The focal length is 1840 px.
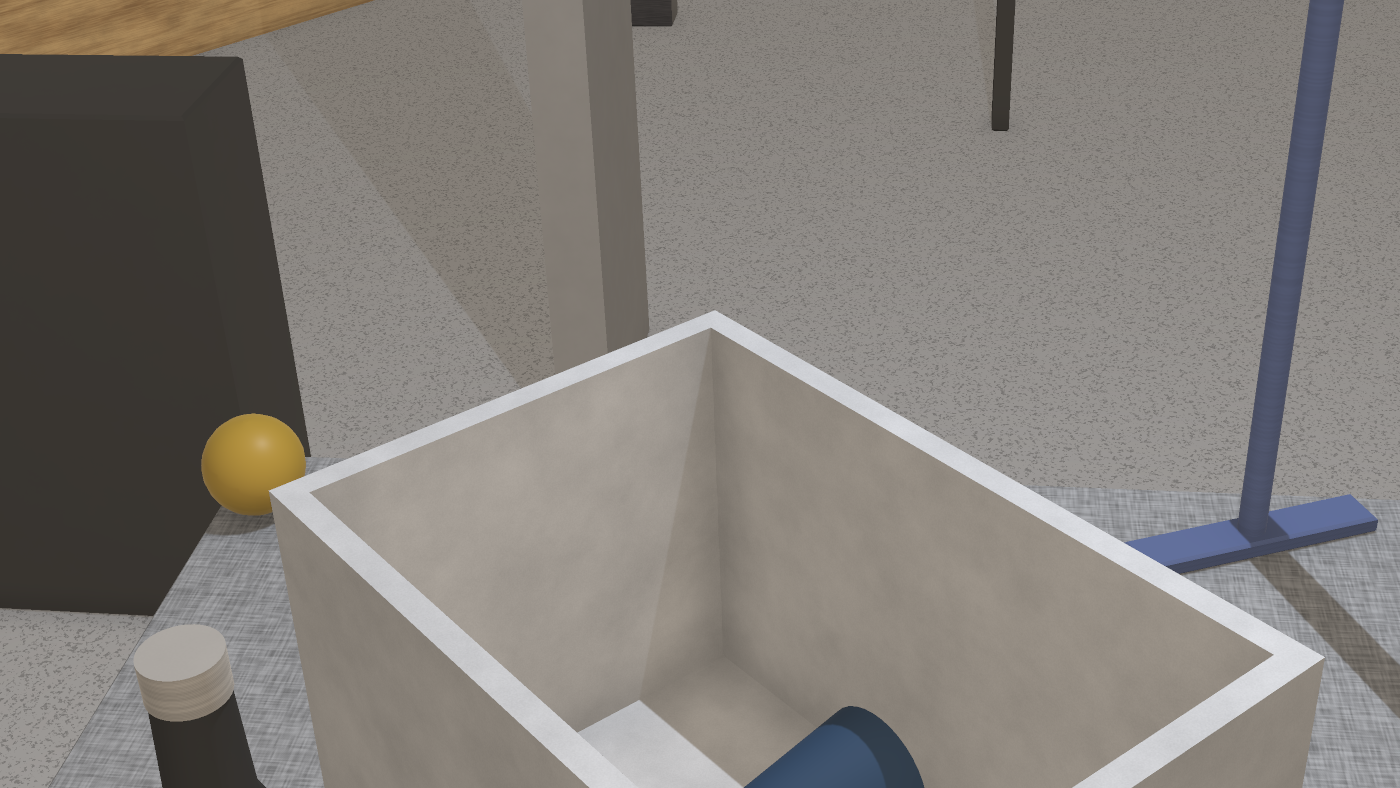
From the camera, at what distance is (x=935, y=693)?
910 millimetres

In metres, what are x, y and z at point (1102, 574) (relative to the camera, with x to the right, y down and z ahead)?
(0.170, 0.076, 0.780)

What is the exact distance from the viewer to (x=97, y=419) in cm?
212.1

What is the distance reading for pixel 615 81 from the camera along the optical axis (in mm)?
2482

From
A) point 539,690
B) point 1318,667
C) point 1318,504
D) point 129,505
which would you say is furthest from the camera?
point 129,505

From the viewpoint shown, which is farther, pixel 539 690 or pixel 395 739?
pixel 539 690

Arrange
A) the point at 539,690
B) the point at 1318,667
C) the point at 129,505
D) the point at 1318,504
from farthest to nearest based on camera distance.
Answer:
1. the point at 129,505
2. the point at 1318,504
3. the point at 539,690
4. the point at 1318,667

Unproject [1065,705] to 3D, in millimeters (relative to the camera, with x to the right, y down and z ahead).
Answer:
(165, 140, 830)

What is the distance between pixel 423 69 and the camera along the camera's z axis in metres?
3.859

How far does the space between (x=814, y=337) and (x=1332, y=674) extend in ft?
5.900

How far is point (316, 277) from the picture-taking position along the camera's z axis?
3.048m

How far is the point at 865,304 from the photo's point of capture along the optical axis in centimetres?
289.7

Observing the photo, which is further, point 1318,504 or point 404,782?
point 1318,504

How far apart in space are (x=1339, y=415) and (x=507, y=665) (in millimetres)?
1890

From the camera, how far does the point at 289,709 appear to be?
1.047 metres

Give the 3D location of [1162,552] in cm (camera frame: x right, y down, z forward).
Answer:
(28.2, 9.7, 112.5)

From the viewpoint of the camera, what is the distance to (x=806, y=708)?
39.94 inches

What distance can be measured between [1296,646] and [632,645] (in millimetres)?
404

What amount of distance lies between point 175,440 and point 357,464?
1.341 meters

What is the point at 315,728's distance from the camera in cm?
91.1

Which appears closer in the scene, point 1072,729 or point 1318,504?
point 1072,729

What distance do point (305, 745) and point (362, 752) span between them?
0.556 feet

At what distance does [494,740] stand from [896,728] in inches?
11.47
